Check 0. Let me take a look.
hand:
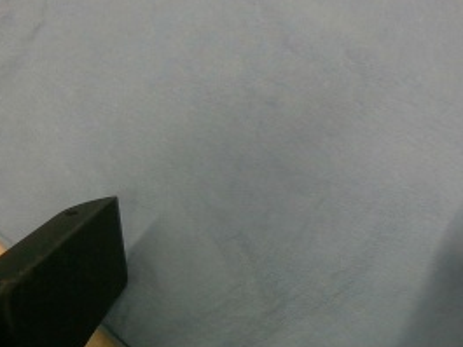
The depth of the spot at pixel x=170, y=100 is 13.5 cm.
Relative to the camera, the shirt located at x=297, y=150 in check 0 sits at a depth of 12.6 cm.
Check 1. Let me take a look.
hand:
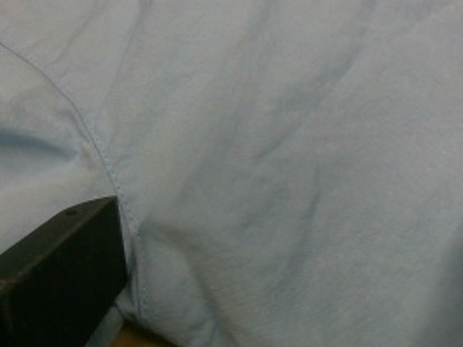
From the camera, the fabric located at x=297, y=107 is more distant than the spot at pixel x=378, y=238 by 3.1 cm.
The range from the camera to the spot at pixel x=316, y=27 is 15.6 cm.
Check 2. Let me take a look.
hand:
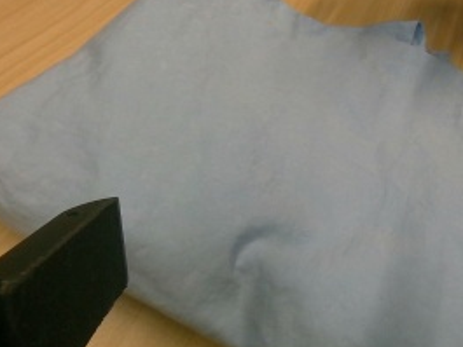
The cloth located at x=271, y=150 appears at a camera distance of 18.3 cm.
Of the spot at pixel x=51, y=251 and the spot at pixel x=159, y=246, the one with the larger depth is the spot at pixel x=159, y=246.
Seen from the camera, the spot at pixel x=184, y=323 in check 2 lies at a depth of 14.4 cm.
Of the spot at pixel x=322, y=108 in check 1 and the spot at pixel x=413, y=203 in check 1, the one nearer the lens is the spot at pixel x=413, y=203 in check 1.
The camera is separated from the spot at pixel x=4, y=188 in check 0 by 12.9 cm.
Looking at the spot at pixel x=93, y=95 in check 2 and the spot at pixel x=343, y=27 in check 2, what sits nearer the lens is the spot at pixel x=93, y=95 in check 2.
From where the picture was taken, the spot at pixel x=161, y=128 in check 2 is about 17.5 cm away.
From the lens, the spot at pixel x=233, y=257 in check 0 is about 11.6 cm away.
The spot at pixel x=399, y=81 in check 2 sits 24.2 cm from the camera.
